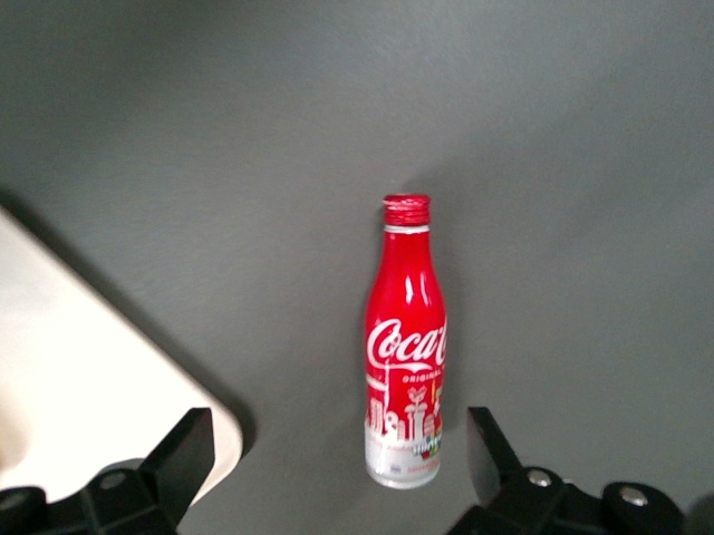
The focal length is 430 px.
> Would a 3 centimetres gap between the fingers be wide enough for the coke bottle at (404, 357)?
No.
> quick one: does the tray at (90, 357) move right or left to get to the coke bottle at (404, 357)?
Right.
